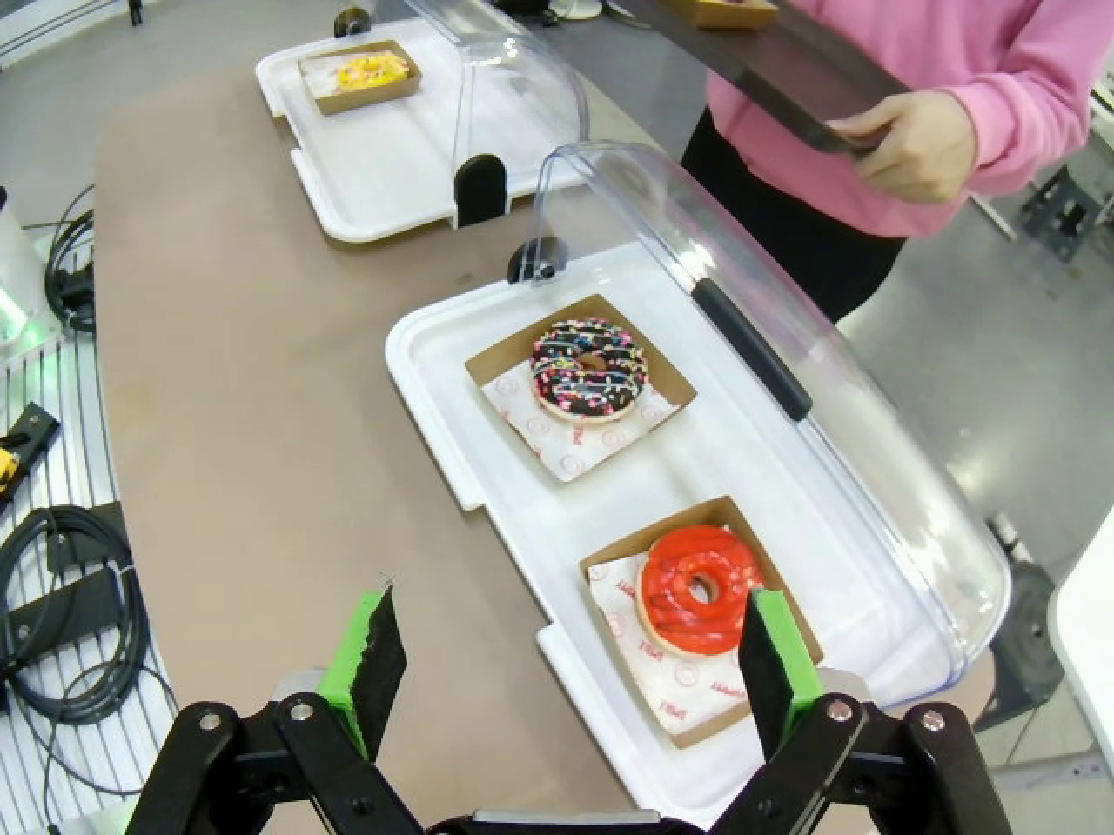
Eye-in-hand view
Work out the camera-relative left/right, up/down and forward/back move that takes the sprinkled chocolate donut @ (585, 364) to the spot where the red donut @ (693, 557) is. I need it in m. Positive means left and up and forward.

-0.071, -0.139, -0.074

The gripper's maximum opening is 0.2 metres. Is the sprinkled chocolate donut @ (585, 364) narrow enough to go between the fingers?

Yes

